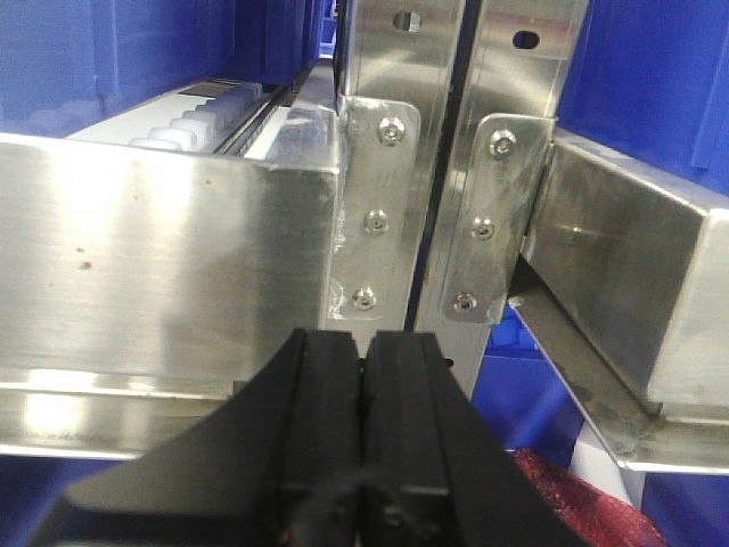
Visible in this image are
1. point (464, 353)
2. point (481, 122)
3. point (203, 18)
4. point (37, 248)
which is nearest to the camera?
point (37, 248)

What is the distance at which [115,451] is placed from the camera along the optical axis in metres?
0.20

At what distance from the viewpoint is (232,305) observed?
0.17 metres

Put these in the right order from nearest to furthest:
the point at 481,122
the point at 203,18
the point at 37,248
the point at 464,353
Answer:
the point at 37,248 < the point at 481,122 < the point at 464,353 < the point at 203,18

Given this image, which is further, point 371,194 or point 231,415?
point 371,194

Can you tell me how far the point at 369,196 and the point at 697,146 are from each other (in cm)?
17.0

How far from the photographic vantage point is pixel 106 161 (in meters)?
0.16

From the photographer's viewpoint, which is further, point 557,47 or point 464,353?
point 464,353

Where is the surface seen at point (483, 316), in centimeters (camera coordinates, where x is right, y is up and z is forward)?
(8.2, -4.2, 35.0)

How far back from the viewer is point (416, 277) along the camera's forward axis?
1.029 ft

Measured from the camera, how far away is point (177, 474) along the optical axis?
0.206 ft

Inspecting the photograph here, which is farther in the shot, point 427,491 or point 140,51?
point 140,51

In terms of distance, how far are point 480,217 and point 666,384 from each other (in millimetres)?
117

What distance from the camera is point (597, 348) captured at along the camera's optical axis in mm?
262

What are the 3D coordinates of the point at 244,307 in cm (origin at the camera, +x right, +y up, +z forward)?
(-3.3, -1.8, 17.3)

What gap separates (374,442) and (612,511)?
880 mm

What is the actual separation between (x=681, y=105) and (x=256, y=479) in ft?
1.11

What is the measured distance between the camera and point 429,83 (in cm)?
26.8

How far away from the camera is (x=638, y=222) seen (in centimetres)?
22.4

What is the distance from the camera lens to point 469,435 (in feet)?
0.26

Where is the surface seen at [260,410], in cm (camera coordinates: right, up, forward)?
(-1.3, -2.3, 8.1)

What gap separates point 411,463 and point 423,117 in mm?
215

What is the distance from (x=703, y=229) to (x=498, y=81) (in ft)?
0.39
